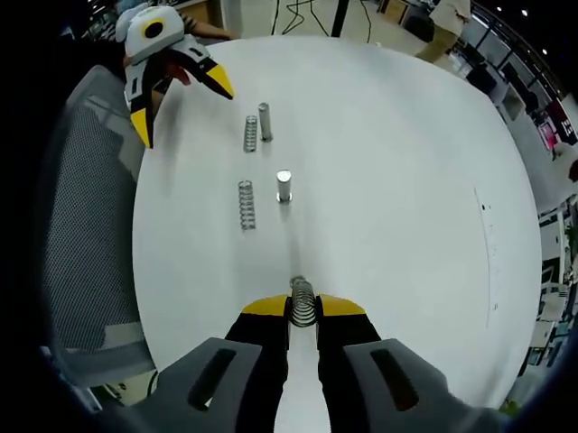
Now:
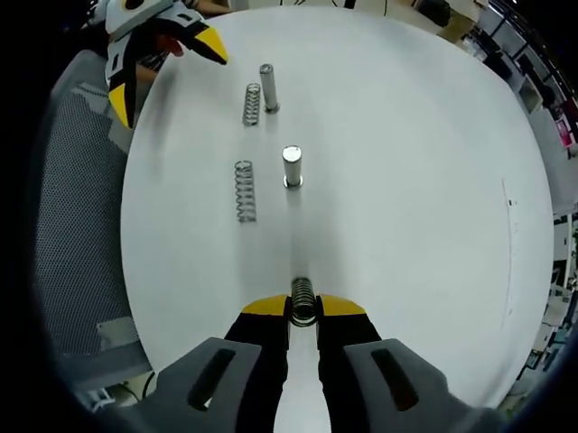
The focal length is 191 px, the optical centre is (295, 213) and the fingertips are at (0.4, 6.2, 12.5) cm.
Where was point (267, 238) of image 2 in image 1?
[264, 243]
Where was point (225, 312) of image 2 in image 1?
[223, 315]
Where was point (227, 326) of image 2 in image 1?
[227, 326]
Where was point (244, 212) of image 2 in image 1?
[246, 222]
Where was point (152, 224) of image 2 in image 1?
[163, 233]
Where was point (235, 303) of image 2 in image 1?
[234, 305]
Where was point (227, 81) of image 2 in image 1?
[228, 111]
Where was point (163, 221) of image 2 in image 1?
[175, 230]
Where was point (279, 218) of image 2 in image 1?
[274, 227]
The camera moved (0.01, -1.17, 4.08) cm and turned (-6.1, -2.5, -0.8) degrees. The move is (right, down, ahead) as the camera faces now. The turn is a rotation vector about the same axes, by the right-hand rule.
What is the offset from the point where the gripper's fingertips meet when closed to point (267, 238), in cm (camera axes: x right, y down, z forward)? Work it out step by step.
Match in image 1: (264, 243)
Lens distortion: small
With the camera's turn undone = (264, 243) rotated by (6.1, 2.5, 0.8) degrees = (273, 222)
Shift in y = 222 − 238 = -16 px
Pixels from centre = 222 − 213 = 9 px
Depth = (focal length × move down − pixels from centre × move ahead) ÷ shift = (191 × (-1.17) − 9 × 4.08) ÷ (-16) = (-223.47 − 36.72) ÷ (-16) = -260.19 ÷ (-16) = 16.3 cm
Right of the camera = (x − centre x) × depth ÷ focal length = (267 − 295) × 16.3 ÷ 191 = -2.4 cm
Down from the camera = (y − centre y) × depth ÷ focal length = (238 − 213) × 16.3 ÷ 191 = 2.1 cm
From the fingertips = (right, down, depth) − fingertips = (-2.4, 2.1, 16.3) − (0.4, 6.2, 12.5) = (-2.8, -4.1, 3.8) cm
Between the fingers? no
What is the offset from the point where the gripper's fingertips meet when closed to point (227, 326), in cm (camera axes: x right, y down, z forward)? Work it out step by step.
Match in image 1: (227, 326)
Lens distortion: too large to triangulate
Estimated depth ≈ 14.7 cm
Right of the camera ≈ -6.3 cm
Down from the camera ≈ 10.5 cm
From the fingertips = (right, down, depth) − fingertips = (-6.3, 10.5, 14.7) − (0.4, 6.2, 12.5) = (-6.7, 4.3, 2.2) cm
Between the fingers? no
